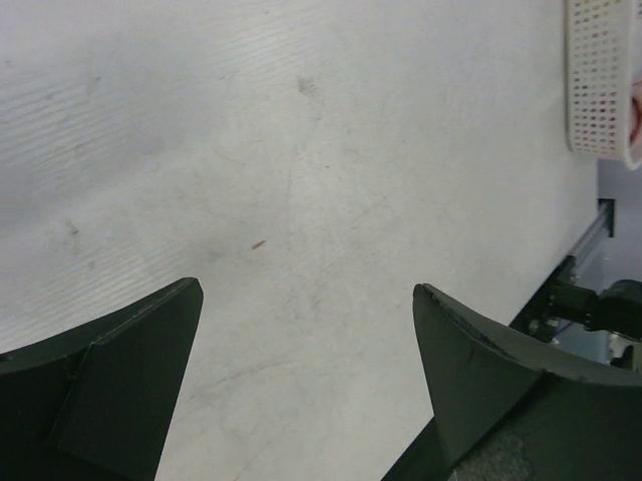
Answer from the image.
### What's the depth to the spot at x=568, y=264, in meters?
0.721

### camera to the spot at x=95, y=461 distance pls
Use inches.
3.2

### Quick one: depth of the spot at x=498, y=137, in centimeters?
50.1

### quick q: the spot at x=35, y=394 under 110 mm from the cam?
yep

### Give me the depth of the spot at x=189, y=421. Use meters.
0.292

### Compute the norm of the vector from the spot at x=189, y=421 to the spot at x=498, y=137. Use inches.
18.5

